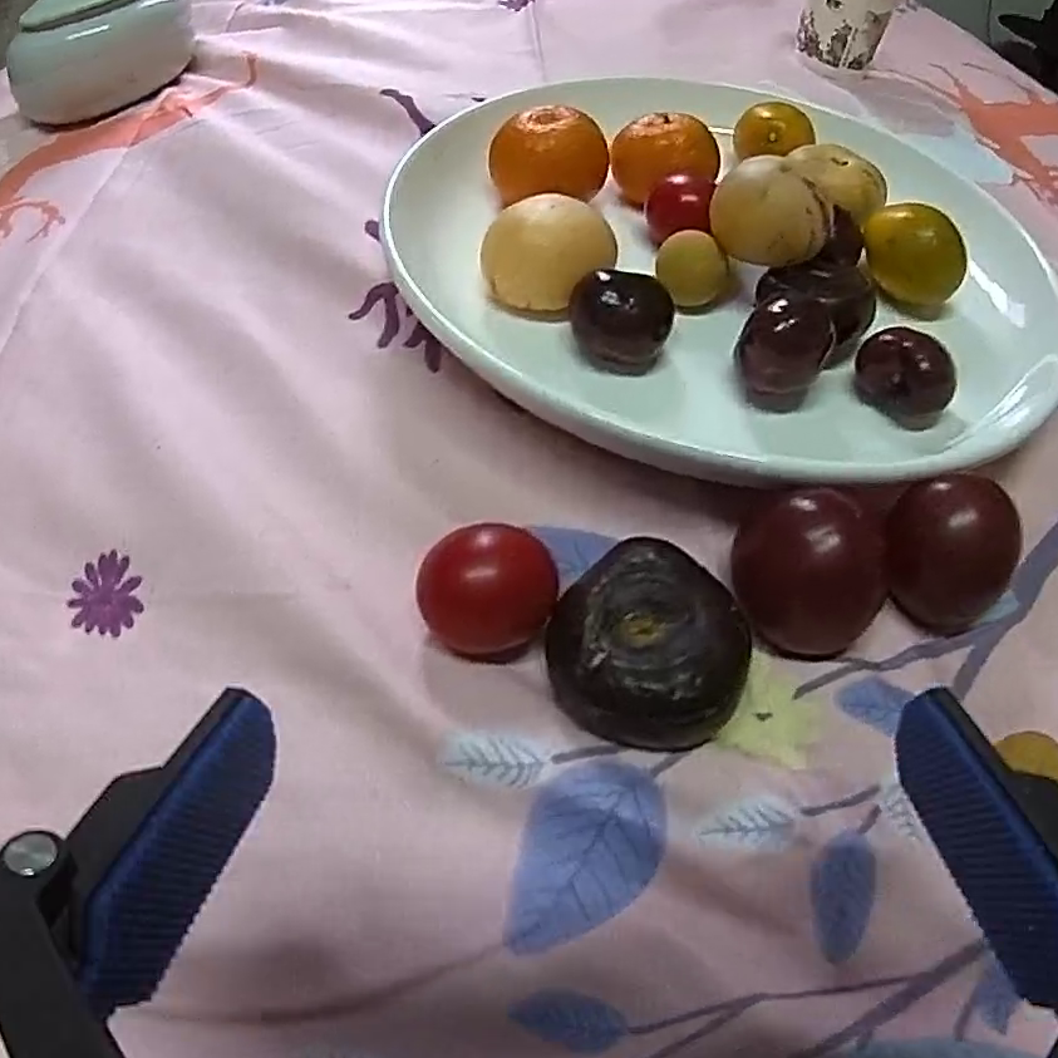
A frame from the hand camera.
**Switching sharp focus from the dark wrinkled fruit at (x=648, y=641) to the paper cup, should the focus distance move farther or nearer?**
Farther

**To tow the lidded white jar further from the centre of the photo, which side of it should the rope be tied to, left or right?**
Left

**For a product photo, which of the small red tomato at (x=487, y=587) or the lidded white jar would need the bigger light tent?**
The lidded white jar

**Assuming identical actual sizes, which would cover more pixels: the lidded white jar or the dark wrinkled fruit at (x=648, y=641)?**
The dark wrinkled fruit

**Trimming the image upward from its lower edge, which of the small red tomato at (x=487, y=587) or the paper cup is the first to be trimmed off?**
The small red tomato

**Knock the small red tomato at (x=487, y=587) into the paper cup: which way does the paper cup go on camera, left or right?**
Right

